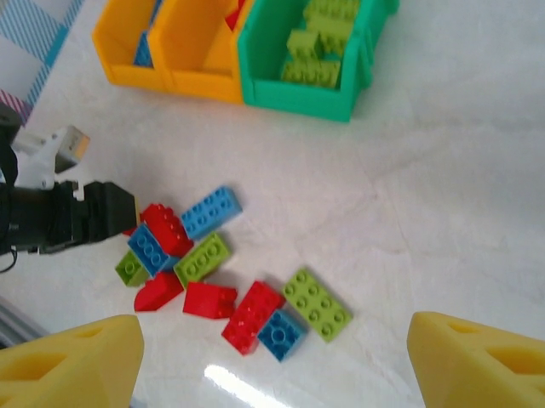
If this photo were flipped left-to-right, would the lime green lego near (328, 318) be to the left or right of the lime brick near (133, 274)? Answer: left
Would a hand coming straight in from the right edge of the frame pass the lime brick near (133, 274)'s horizontal position before reaching the lime green lego near (328, 318)'s? Answer: no
